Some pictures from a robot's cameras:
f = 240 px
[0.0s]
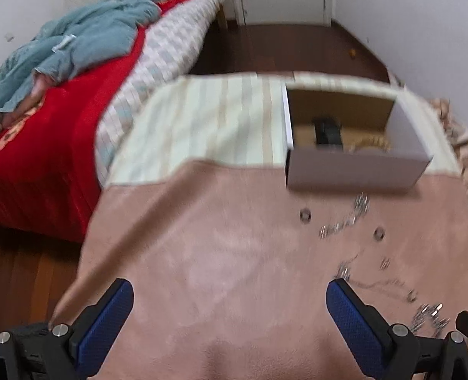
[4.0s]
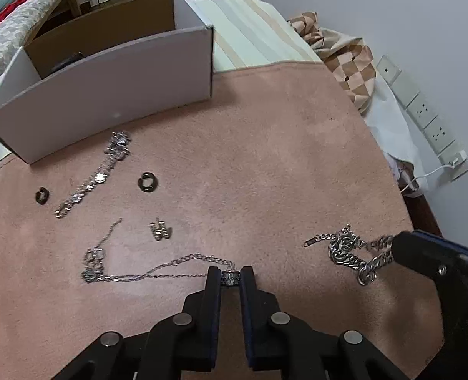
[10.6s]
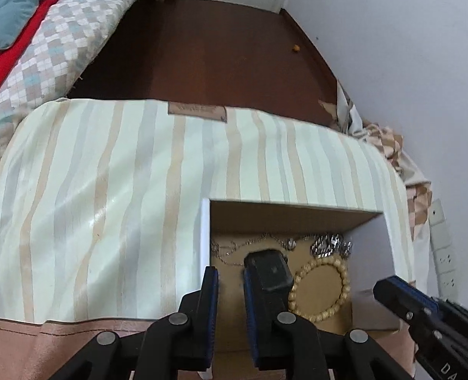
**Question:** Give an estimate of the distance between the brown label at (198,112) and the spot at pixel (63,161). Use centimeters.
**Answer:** 17

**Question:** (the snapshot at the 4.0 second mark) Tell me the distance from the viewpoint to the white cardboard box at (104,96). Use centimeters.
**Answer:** 14

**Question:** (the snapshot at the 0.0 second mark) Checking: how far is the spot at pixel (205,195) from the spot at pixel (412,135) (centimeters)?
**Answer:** 28

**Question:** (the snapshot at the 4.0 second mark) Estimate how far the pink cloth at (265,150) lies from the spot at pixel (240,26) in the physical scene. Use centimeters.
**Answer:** 21

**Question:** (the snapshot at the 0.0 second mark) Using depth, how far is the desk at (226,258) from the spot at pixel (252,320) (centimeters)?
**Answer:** 7

